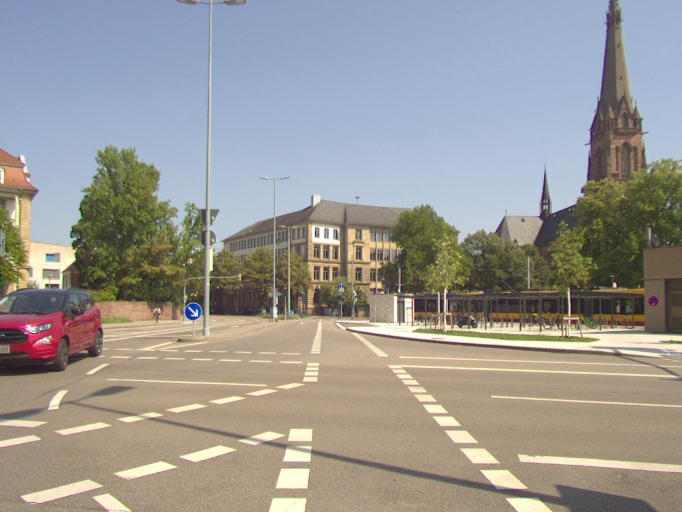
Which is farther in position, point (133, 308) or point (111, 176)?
point (111, 176)

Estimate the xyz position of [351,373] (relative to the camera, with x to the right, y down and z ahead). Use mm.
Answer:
(207, 2316, 10941)

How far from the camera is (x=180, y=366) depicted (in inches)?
472

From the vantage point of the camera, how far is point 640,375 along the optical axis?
11.0 metres

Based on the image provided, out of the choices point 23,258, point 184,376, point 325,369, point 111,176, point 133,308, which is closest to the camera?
point 184,376

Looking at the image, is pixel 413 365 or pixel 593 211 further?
pixel 593 211

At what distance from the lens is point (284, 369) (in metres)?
11.6

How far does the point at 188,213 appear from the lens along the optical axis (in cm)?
7310

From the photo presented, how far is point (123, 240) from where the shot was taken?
72692 mm

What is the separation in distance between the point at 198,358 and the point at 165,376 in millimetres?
3299

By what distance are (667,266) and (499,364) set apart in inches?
863

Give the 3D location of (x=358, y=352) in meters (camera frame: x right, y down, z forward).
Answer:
(0.50, 2.80, 16.13)

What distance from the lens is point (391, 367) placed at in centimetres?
1197

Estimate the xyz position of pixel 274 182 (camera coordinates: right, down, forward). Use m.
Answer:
(-5.82, -6.16, 47.23)

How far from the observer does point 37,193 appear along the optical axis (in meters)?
65.2

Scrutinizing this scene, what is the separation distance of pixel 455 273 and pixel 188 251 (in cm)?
4658

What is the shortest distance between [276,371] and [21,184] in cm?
6660

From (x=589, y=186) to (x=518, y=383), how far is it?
79304mm

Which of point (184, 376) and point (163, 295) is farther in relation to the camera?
point (163, 295)

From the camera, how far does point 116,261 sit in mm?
70404

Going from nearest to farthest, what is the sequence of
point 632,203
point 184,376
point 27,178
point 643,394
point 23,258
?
1. point 643,394
2. point 184,376
3. point 23,258
4. point 27,178
5. point 632,203

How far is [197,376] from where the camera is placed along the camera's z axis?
1041 centimetres

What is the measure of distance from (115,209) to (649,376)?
73.8 m
